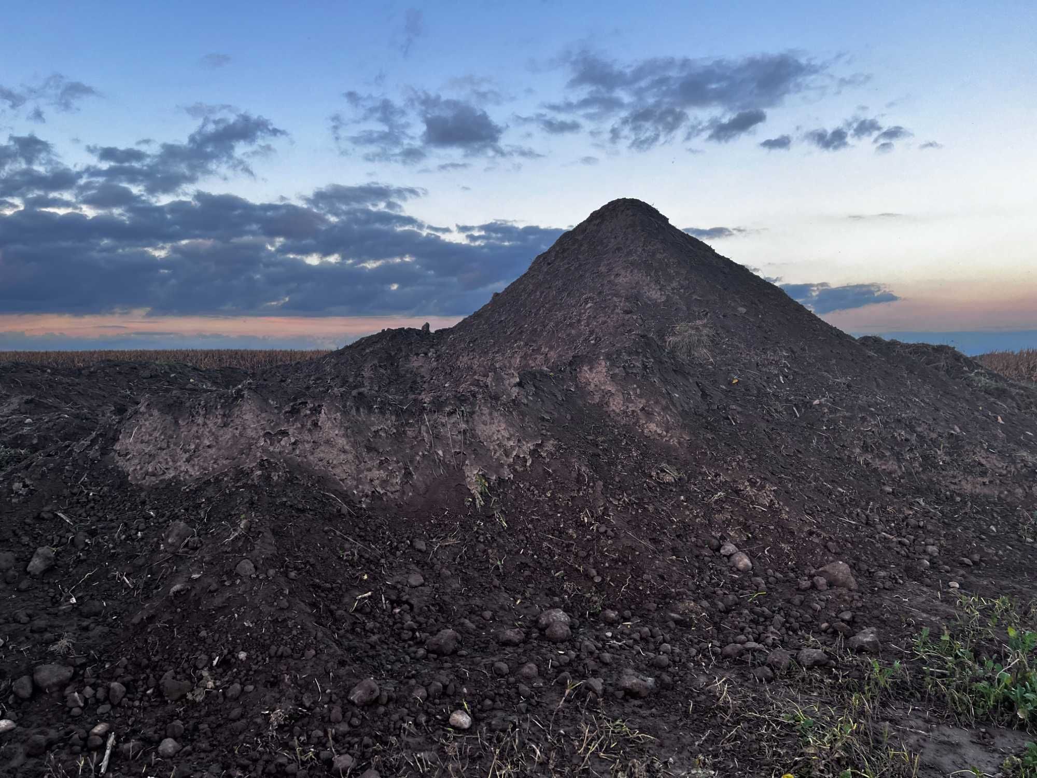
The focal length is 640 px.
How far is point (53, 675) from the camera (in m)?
3.646
